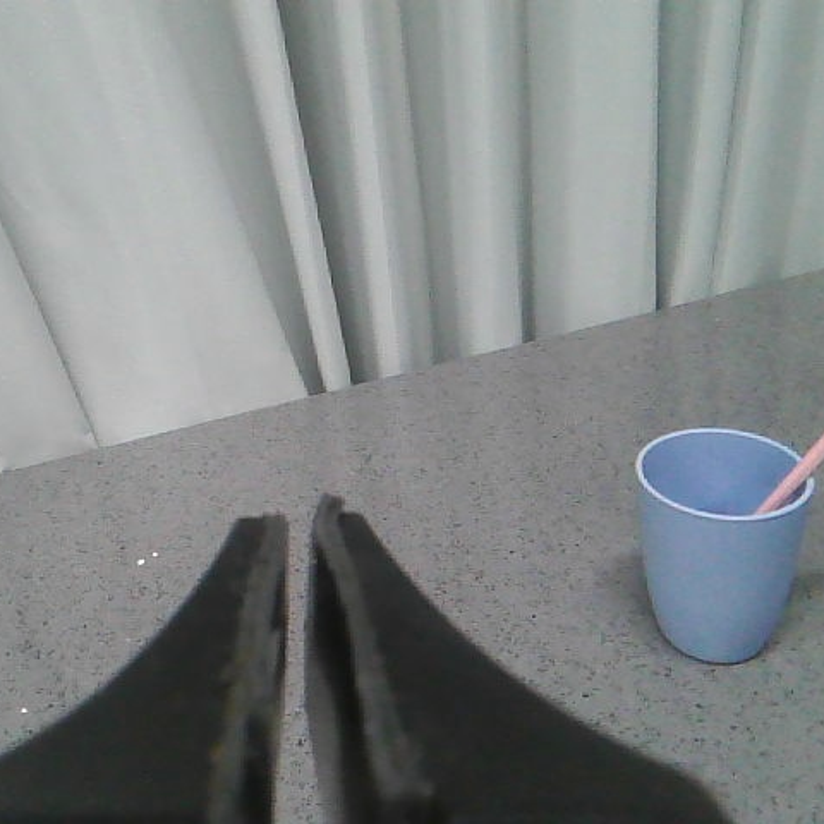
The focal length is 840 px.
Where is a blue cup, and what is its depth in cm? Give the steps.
Location: (720, 562)
Edges: (724, 430), (724, 661)
Span in the image = 661 - 430 = 231 px
Physical span ≈ 11.8 cm
Distance = focal length × physical span / span in the image = 840 × 11.8 / 231 = 42.9 cm
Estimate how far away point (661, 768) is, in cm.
6.2
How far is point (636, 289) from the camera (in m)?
0.807
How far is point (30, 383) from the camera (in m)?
0.710
